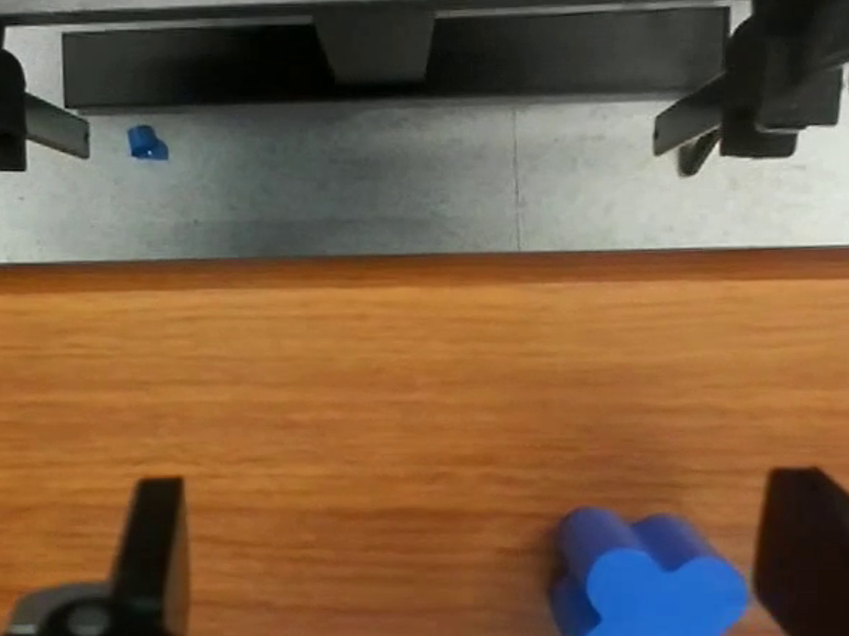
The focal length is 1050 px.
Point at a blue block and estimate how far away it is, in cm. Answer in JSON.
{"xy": [650, 596], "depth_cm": 25.0}
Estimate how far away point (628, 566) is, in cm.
24.9
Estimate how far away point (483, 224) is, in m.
1.04
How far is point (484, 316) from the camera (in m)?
0.28
